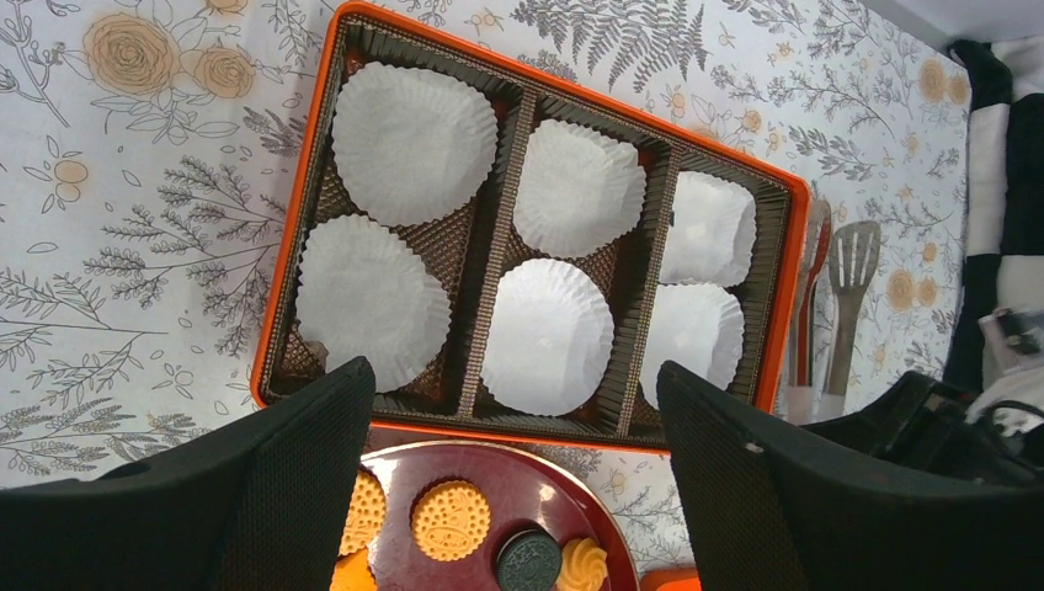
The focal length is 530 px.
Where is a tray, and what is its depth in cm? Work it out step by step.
Position in the image: (534, 493)
Endpoints: (387, 515), (610, 515)
Size in pixels = 610 - 387 = 223 px
Real size: about 14.5 cm
Depth = focal length * real size / size in pixels = 530 * 14.5 / 223 = 34.5 cm
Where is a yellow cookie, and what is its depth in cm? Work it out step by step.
Position in the image: (451, 514)
Endpoints: (421, 550), (479, 492)
Size in pixels = sqrt((479 - 421)^2 + (550 - 492)^2) = 82 px
Real size: about 4.7 cm
Depth = focal length * real size / size in pixels = 530 * 4.7 / 82 = 30.4 cm
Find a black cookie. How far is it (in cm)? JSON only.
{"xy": [531, 553], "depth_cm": 34.1}
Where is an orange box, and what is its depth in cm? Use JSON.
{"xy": [443, 405], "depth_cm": 30.0}
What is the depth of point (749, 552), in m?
0.09
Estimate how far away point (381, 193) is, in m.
0.29
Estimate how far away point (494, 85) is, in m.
0.30
